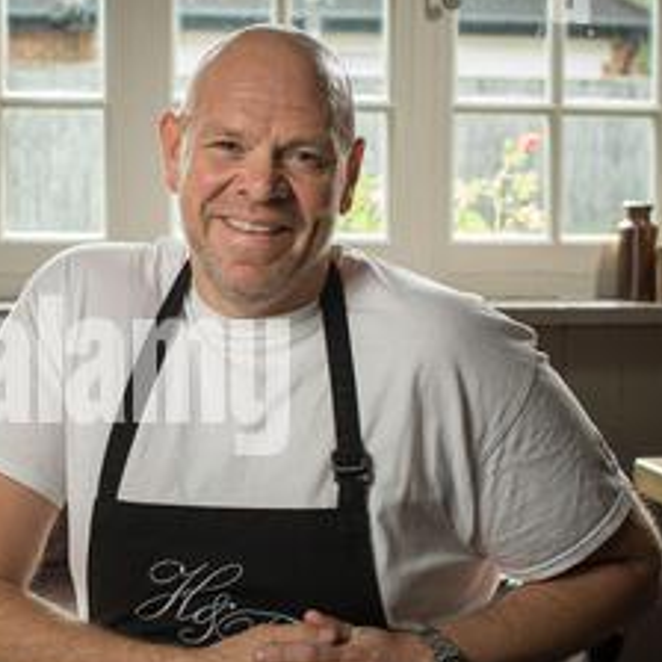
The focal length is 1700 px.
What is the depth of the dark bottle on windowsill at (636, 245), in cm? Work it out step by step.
Edges: (638, 201), (634, 302)
Actual size ≈ 23.2 cm
Apparent size = √((638 − 634)² + (302 − 201)²) = 101 px
Distance from the camera = focal length × actual size / apparent size = 1700 × 23.2 / 101 = 390.5 cm
